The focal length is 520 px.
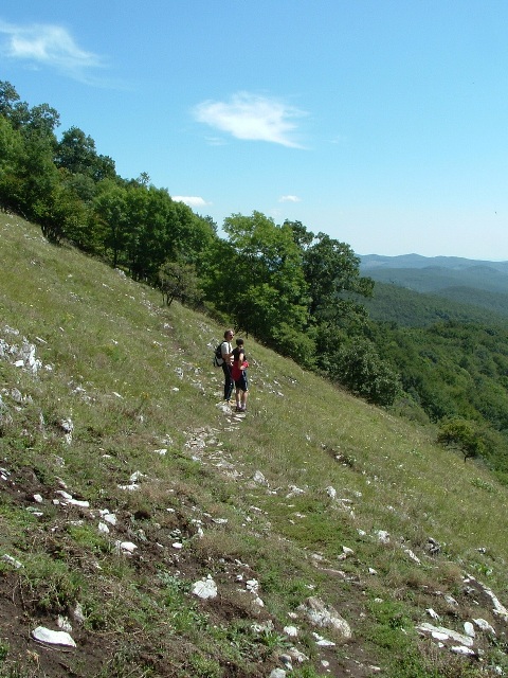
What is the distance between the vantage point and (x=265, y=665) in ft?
16.4

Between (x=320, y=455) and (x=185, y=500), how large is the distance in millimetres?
6971

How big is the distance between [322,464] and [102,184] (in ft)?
230

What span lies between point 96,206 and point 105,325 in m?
39.4

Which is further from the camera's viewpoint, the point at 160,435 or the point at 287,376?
the point at 287,376

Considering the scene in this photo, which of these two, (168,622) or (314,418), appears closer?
(168,622)

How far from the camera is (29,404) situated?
8867mm

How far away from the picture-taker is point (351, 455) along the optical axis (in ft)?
51.0

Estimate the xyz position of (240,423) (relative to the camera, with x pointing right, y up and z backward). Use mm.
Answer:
(-369, -2348, -14453)

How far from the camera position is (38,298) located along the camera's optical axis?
53.5ft

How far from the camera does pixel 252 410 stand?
52.9ft

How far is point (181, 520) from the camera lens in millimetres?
7285

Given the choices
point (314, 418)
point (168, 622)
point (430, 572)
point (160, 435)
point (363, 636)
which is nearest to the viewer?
point (168, 622)

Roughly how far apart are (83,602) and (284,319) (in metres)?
40.4

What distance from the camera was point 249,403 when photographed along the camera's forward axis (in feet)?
55.8

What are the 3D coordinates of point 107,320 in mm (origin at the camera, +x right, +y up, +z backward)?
(-5430, 686, -19188)

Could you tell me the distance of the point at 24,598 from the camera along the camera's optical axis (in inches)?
178

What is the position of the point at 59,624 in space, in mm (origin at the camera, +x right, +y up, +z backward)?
(-1672, -2456, -4461)

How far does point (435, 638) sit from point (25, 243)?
23.3m

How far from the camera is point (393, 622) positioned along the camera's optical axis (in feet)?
21.3

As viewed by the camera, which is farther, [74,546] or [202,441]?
[202,441]

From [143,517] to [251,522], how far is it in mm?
1931

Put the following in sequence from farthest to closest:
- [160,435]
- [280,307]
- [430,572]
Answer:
1. [280,307]
2. [160,435]
3. [430,572]
